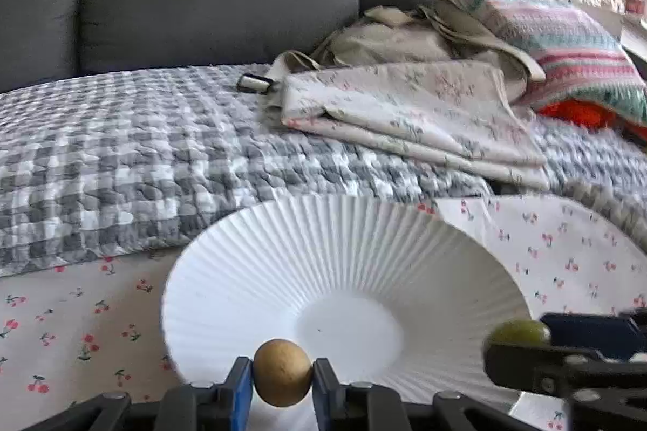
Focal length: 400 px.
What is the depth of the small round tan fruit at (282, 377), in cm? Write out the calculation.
Real size ~ 2.4 cm
Opposite edges: (282, 339), (282, 406)
Size in pixels = 406 - 339 = 67 px
Depth = focal length * real size / size in pixels = 400 * 2.4 / 67 = 14.3 cm
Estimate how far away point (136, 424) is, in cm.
8.8
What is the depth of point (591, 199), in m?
0.349
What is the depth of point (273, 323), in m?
0.245
